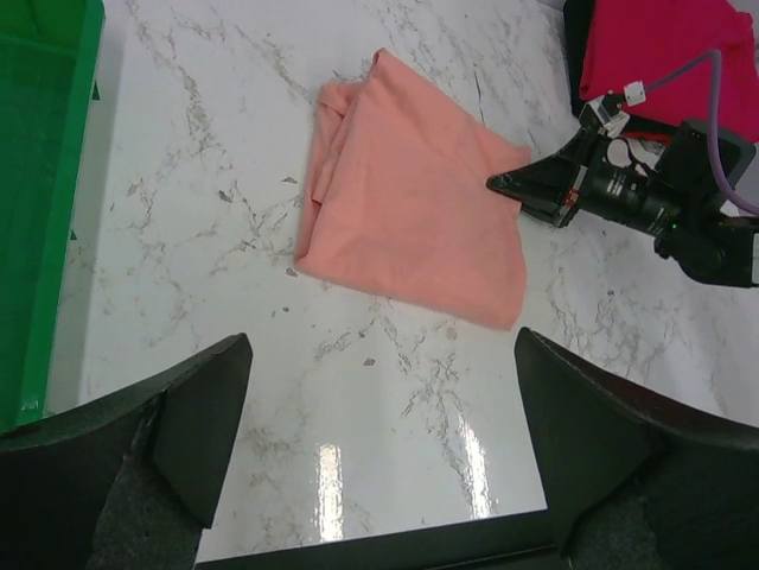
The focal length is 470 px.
**Question:** Compared to 10 cm, is the cloth seen at 404,225 wider?
**Answer:** Yes.

**Question:** Distance between the green tray seen at 49,36 and the cloth seen at 404,225 please
**Answer:** 33.2 cm.

